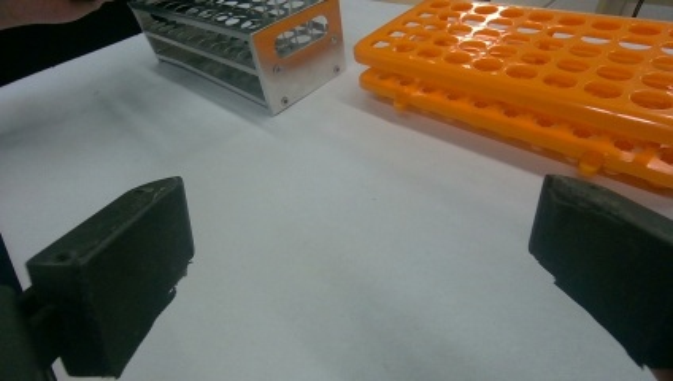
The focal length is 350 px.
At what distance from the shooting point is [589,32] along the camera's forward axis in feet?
0.800

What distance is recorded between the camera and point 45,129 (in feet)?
1.181

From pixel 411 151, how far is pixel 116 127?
29.0 centimetres

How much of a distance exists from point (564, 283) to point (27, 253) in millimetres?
310

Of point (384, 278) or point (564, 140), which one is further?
point (564, 140)

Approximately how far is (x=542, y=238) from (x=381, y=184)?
0.512 feet

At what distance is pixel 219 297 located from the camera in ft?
0.628

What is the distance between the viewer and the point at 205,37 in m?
0.331

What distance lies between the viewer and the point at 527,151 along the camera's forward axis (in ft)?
0.779

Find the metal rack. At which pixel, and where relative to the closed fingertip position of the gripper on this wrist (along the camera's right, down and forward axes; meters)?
(262, 48), offset (-0.068, -0.121, 0.165)

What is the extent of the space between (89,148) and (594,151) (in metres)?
0.402

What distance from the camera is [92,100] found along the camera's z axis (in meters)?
0.393

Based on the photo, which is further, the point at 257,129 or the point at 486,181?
the point at 257,129

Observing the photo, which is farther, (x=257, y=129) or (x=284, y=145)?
(x=257, y=129)

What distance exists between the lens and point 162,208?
7.4 cm

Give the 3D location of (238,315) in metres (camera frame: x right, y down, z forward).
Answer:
(-0.052, 0.066, 0.183)

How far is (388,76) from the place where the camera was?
0.960ft

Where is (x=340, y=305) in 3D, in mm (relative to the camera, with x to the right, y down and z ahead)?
(2, 60, 178)
